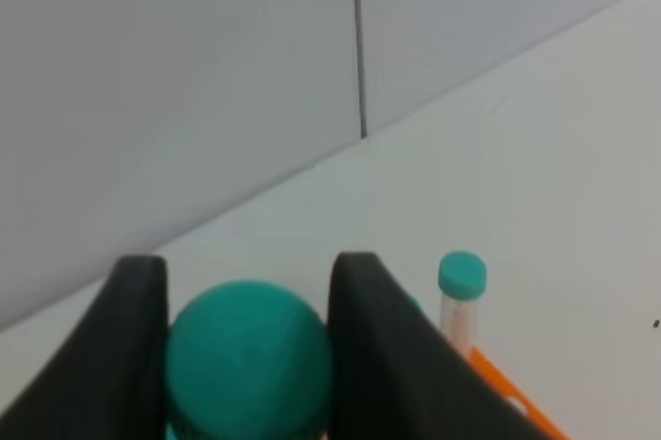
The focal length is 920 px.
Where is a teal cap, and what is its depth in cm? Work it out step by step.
Pixel: (250, 354)
Opposite edges: (166, 367), (331, 367)
Size in the image = 331 − 166 = 165 px
Real size ≈ 1.9 cm
Distance = focal length × real size ÷ size in the image = 920 × 1.9 ÷ 165 = 10.6 cm
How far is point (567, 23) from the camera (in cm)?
86.5
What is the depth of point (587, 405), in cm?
50.6
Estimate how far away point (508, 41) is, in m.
0.82
